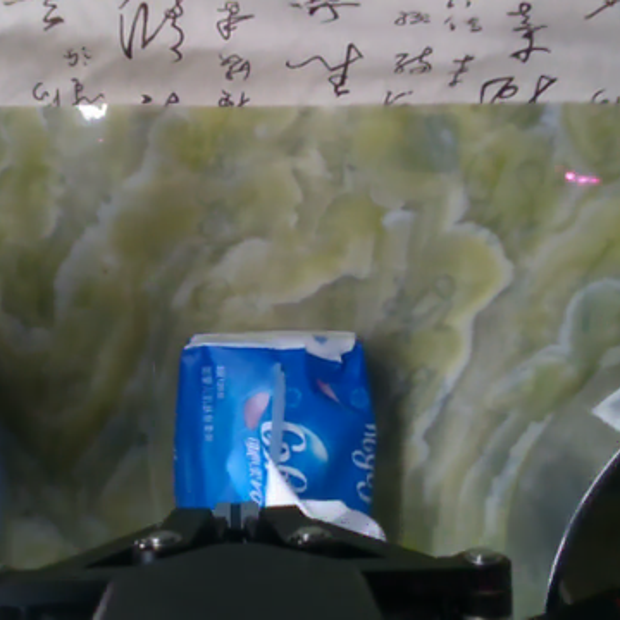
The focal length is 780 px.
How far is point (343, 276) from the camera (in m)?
0.437
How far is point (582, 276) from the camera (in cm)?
43.2
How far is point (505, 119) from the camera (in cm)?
42.7
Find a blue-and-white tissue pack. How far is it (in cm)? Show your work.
Pixel: (276, 438)
Edge pixels: (176, 434), (376, 434)
Apparent size = 376 − 176 = 200 px
True size ≈ 10.7 cm
Depth = focal length × true size ÷ apparent size = 780 × 10.7 ÷ 200 = 41.7 cm
